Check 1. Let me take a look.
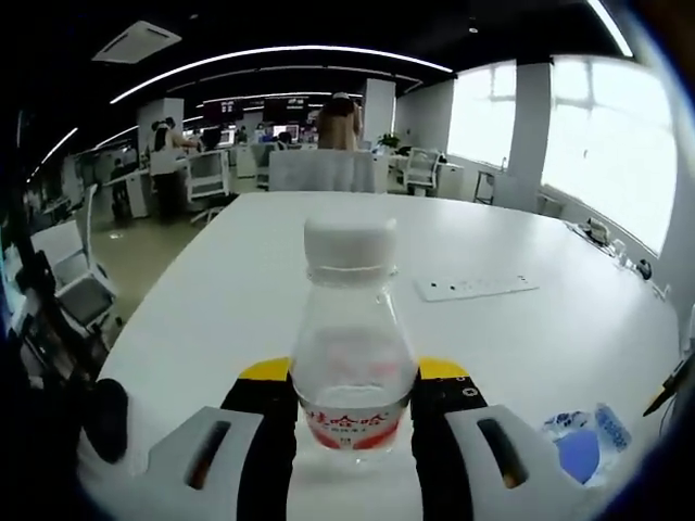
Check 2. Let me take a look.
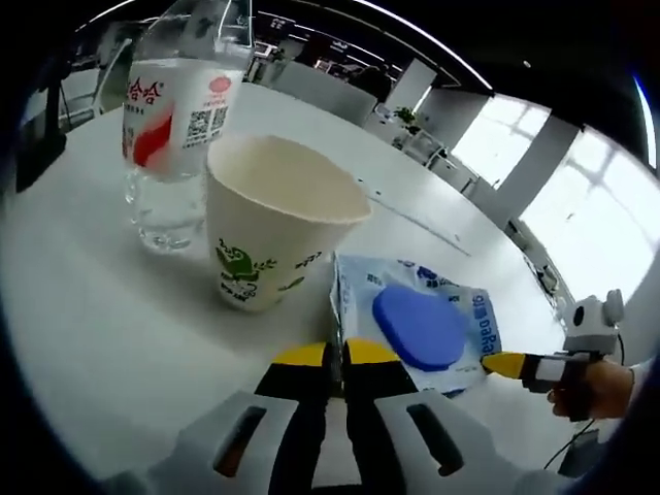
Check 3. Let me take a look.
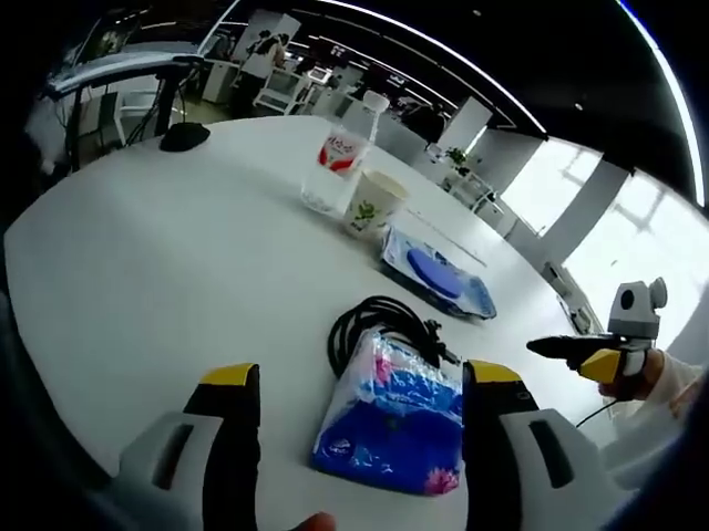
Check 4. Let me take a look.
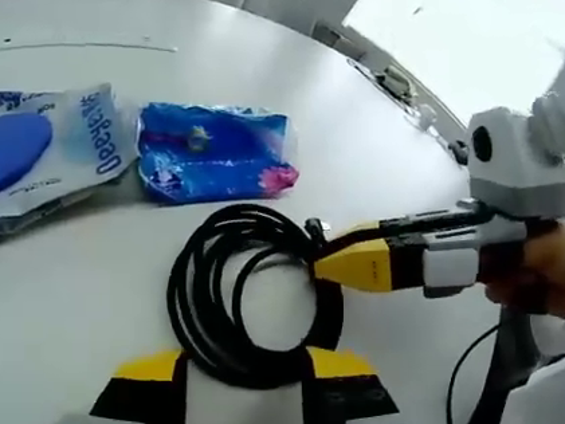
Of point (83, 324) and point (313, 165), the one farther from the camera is point (313, 165).
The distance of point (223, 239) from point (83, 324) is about 9.0 centimetres.
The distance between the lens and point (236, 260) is 16.6 centimetres.
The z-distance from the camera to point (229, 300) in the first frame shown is 28.4 centimetres.
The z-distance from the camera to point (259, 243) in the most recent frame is 18.4 centimetres.
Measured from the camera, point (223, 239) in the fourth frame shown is 16.1 centimetres away.
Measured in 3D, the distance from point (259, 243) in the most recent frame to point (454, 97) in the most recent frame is 229.0 centimetres.
